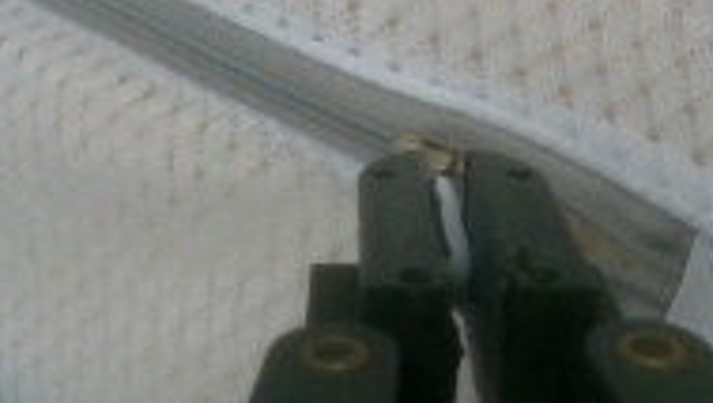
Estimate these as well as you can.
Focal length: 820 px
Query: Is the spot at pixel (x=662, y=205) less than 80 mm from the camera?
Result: no
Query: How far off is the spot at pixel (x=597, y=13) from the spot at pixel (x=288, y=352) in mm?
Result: 98 mm
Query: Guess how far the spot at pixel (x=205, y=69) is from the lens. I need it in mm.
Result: 173 mm
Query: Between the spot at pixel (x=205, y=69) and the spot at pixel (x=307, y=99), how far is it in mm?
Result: 25 mm
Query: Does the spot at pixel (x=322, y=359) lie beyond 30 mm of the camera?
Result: yes
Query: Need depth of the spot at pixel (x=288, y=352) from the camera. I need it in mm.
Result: 72 mm
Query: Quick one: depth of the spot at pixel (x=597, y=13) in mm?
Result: 143 mm
